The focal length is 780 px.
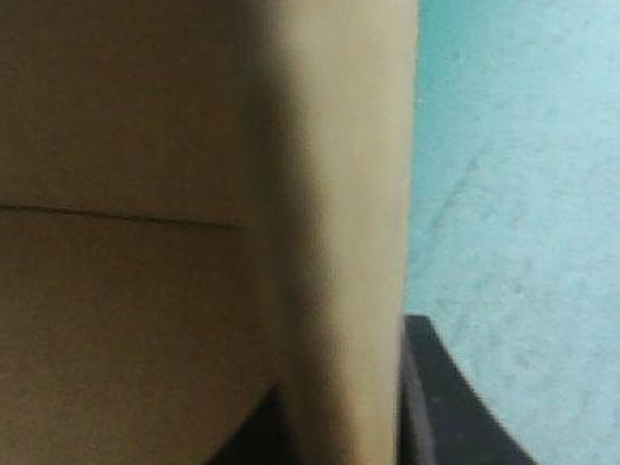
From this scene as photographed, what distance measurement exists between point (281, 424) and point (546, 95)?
0.165 m

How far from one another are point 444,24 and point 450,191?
2.35 inches

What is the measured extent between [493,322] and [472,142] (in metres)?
0.053

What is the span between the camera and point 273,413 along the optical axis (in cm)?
9.1

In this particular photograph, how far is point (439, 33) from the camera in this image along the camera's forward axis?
0.237 metres

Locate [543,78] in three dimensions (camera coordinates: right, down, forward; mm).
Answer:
(70, -46, 226)

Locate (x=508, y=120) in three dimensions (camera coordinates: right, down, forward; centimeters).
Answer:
(5.7, -3.2, 22.1)

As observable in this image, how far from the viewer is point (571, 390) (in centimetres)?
18.6

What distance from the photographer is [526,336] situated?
193mm

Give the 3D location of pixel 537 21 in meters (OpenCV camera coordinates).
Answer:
(0.071, -0.066, 0.235)

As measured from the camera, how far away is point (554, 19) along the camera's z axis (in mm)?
235

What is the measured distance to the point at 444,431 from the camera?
0.284 feet

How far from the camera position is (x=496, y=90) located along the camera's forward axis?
0.740 feet

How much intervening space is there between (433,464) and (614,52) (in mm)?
184

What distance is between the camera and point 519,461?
8.2 cm

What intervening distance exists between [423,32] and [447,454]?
17.8 cm

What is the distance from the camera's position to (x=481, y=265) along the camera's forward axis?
0.202 meters
